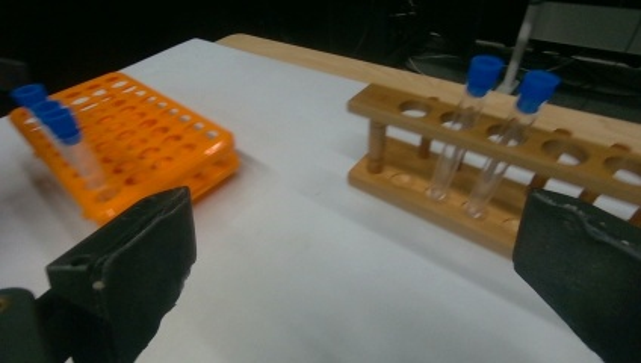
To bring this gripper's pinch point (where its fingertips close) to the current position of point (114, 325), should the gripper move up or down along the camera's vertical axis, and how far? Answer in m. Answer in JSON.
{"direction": "down", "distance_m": 0.019}

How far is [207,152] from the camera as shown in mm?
272

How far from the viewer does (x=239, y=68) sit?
1.642 ft

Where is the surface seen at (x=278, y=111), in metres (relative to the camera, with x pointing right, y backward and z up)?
(-0.050, -0.402, 0.085)

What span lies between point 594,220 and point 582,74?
2077 mm

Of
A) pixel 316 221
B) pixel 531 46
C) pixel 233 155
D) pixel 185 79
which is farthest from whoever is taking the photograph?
pixel 531 46

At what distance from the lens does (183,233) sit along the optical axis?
78mm

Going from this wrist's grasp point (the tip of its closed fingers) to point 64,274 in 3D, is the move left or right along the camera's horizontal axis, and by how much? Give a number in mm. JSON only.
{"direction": "left", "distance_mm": 51}

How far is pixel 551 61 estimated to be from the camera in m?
1.718

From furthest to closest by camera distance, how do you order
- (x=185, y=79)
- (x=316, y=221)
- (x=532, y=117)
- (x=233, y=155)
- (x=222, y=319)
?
(x=185, y=79), (x=233, y=155), (x=316, y=221), (x=222, y=319), (x=532, y=117)

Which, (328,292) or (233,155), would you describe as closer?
(328,292)

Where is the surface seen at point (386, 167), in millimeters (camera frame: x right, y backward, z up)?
(58, -290, 12)

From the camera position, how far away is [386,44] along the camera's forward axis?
1.626 metres

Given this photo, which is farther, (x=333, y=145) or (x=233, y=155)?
(x=333, y=145)

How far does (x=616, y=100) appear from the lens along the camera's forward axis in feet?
4.749

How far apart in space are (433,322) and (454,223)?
0.249 feet

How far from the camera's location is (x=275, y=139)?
1.176 feet

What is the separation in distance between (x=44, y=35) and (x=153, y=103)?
2.828 feet

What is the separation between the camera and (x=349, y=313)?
212 mm

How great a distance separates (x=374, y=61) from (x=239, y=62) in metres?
1.276

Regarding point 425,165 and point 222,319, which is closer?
point 222,319

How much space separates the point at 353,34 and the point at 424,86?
1206 millimetres

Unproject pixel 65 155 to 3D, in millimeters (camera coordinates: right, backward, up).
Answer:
(-167, -214, 17)

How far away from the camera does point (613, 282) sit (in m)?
0.062

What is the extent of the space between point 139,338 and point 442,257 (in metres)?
0.213

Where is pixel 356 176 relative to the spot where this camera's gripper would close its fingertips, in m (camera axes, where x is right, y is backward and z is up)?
(0.022, -0.173, 0.011)

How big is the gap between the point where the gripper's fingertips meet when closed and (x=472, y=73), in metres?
0.126
